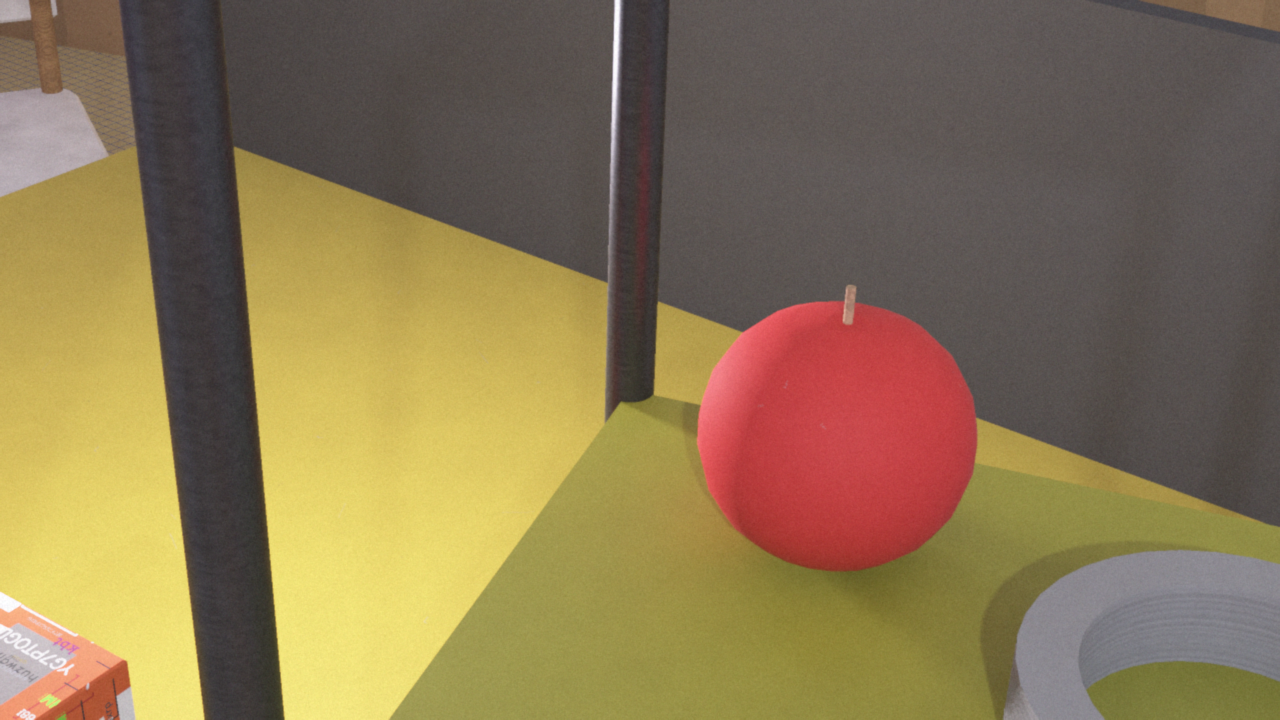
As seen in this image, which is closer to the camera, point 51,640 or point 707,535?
point 707,535

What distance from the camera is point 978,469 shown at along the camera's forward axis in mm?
521

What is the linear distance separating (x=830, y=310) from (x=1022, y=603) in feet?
0.30

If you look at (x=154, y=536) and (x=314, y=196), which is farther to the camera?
(x=314, y=196)

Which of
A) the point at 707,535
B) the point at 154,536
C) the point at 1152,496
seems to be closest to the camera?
the point at 707,535

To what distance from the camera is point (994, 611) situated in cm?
46.1

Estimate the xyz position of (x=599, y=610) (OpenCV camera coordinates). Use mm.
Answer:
(-10, 65, 457)

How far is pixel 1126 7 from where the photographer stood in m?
0.96

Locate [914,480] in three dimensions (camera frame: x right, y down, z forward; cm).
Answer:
(6.8, 3.0, 43.9)

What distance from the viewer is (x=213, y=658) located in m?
0.33

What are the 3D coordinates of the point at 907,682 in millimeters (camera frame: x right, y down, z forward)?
(66, 79, 435)

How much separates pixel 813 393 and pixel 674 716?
3.38 inches

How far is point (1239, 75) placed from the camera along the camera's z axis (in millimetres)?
939

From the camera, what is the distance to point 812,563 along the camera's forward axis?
45.5 cm

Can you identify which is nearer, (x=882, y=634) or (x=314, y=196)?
(x=882, y=634)

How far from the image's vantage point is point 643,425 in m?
0.54

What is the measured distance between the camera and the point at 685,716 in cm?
42.2

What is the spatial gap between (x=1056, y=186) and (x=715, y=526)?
600 millimetres

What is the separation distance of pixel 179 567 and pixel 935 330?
0.48 m

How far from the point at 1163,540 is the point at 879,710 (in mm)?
115

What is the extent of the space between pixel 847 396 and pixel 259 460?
169 mm

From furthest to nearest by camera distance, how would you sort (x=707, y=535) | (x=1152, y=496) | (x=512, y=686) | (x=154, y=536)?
1. (x=1152, y=496)
2. (x=154, y=536)
3. (x=707, y=535)
4. (x=512, y=686)

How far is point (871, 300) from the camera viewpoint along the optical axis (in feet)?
3.74
